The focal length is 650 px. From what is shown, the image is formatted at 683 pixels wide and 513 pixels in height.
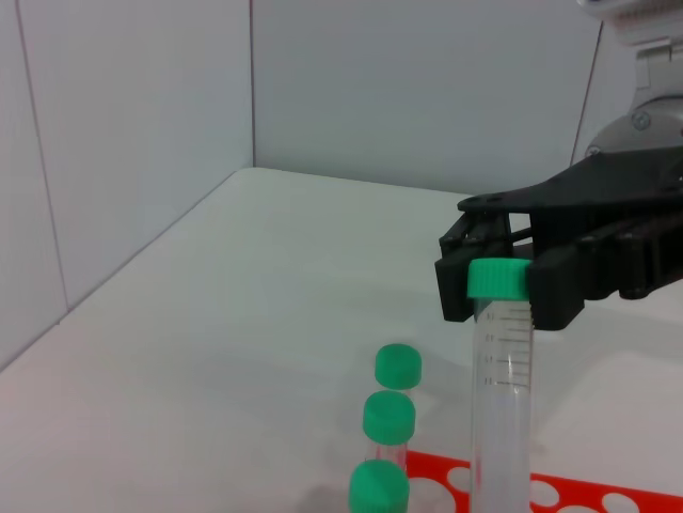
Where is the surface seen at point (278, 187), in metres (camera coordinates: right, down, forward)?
(-0.066, -0.084, 0.758)

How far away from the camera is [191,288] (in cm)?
55.1

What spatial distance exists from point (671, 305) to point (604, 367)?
0.13 meters

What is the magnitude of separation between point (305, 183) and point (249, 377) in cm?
36.6

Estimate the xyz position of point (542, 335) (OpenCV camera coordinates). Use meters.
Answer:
(0.165, 0.060, 0.518)

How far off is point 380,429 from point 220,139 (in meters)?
0.53

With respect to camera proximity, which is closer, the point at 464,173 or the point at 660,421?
the point at 660,421

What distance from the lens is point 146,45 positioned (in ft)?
1.78

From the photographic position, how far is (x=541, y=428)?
425 mm

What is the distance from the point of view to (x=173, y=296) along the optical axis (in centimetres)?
53.8

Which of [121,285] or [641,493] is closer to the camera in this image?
[641,493]

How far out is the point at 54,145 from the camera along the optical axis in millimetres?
458

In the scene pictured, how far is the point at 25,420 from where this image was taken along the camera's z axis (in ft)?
1.33

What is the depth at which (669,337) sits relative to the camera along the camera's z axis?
528 millimetres

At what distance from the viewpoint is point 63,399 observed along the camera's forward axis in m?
0.42

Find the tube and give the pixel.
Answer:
(502, 374)

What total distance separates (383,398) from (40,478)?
220mm

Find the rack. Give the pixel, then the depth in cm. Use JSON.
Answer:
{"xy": [598, 496], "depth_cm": 31.2}

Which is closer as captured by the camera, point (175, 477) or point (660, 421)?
point (175, 477)
